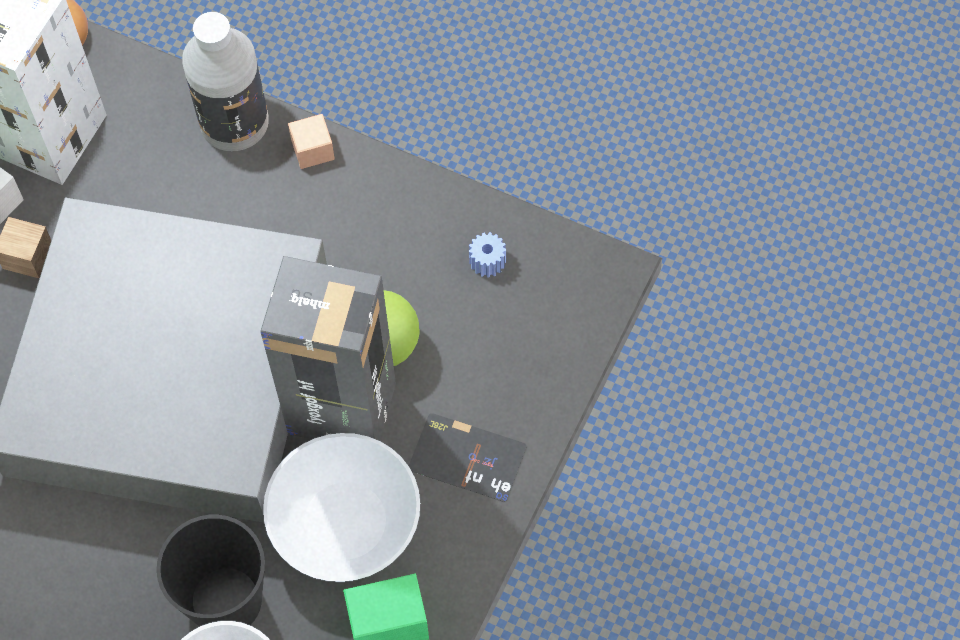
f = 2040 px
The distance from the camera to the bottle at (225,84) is 5.6 ft.
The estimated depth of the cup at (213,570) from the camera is 5.4 ft.
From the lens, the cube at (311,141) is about 5.8 ft away.
